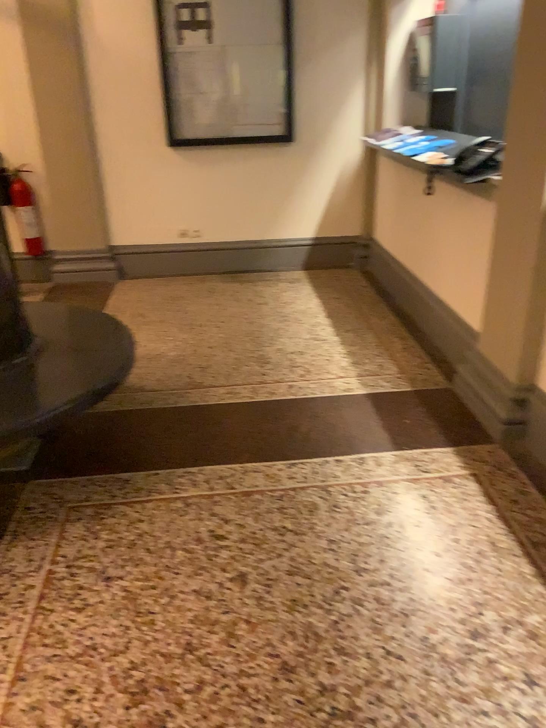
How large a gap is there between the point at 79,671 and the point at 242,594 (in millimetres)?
493

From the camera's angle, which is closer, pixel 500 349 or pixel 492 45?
pixel 500 349

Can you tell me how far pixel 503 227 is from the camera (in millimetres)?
2602

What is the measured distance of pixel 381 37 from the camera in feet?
14.3

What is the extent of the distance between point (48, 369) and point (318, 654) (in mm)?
1411

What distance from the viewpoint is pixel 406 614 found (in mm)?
1751

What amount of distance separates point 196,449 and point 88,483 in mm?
461

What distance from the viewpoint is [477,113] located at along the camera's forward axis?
12.5 feet

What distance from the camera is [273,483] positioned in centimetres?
236

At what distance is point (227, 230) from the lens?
4.94 m

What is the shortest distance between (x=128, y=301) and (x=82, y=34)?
74.7 inches

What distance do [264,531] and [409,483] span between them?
0.61 metres

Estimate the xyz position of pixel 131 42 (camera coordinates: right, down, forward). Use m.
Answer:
(-1.01, -2.25, 4.34)

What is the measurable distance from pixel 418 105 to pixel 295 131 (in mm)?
922

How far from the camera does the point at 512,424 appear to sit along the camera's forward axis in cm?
257

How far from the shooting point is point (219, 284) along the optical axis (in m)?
4.68

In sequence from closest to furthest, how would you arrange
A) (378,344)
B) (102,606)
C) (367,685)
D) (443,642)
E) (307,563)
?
1. (367,685)
2. (443,642)
3. (102,606)
4. (307,563)
5. (378,344)

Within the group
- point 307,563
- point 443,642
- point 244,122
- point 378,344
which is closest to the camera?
point 443,642

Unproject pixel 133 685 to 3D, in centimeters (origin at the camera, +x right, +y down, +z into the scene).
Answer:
(-36, 86, 158)

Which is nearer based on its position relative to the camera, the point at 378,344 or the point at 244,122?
the point at 378,344

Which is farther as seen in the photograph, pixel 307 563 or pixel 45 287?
pixel 45 287

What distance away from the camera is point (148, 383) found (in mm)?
3143

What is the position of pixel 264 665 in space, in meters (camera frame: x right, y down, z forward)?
(-0.02, 0.83, 1.61)
